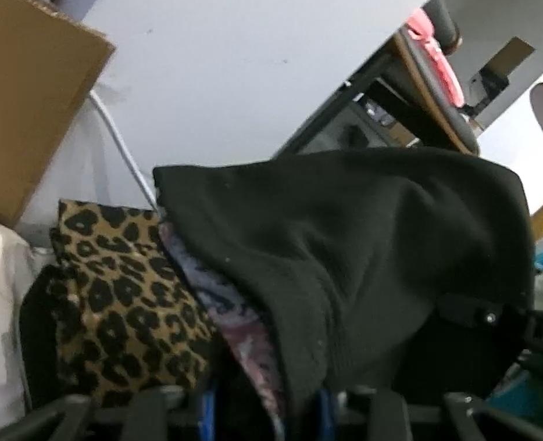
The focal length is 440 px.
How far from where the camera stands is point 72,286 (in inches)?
10.49

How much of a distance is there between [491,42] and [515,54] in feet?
0.747

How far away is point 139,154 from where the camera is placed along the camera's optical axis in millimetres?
403

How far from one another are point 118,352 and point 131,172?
0.665 feet

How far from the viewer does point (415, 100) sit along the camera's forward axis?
685 millimetres

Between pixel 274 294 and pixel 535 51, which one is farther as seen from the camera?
pixel 535 51

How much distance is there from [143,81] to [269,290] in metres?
0.302

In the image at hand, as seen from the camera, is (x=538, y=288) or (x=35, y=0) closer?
(x=35, y=0)

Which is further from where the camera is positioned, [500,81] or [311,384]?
[500,81]

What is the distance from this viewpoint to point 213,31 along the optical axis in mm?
355

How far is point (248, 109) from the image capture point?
423 millimetres

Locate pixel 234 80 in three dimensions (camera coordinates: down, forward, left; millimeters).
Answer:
(-135, 396, 35)

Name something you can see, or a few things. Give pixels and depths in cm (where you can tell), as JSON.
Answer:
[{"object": "leopard-print cloth", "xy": [118, 301], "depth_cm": 28.8}, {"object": "black knit garment", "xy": [356, 254]}]

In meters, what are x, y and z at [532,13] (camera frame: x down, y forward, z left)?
(-1.642, 2.534, -1.952)

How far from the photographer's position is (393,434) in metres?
0.072

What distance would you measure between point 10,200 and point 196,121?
0.642ft

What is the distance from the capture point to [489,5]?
2.803 meters

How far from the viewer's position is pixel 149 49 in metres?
0.341
